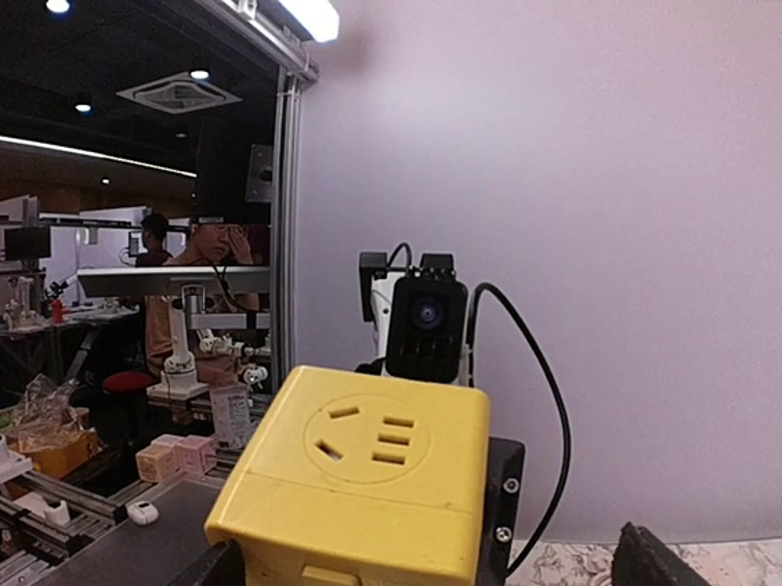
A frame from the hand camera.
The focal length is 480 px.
Question: How far is the yellow cube @ [351, 501] from my fingertips in metres? Digits only.
Answer: 0.022

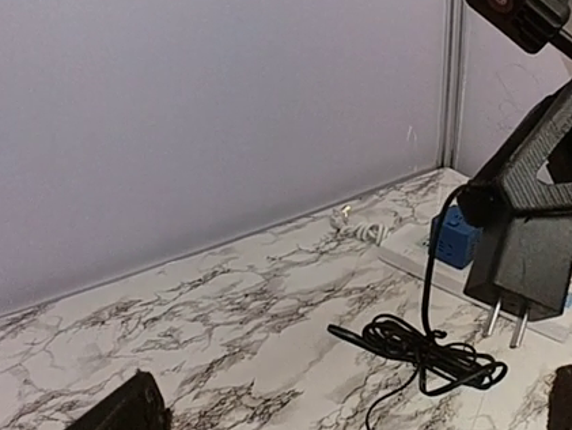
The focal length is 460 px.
Question: How far is the black plug adapter @ [523, 259] from my fingertips in metres? Digits only.
Answer: 0.092

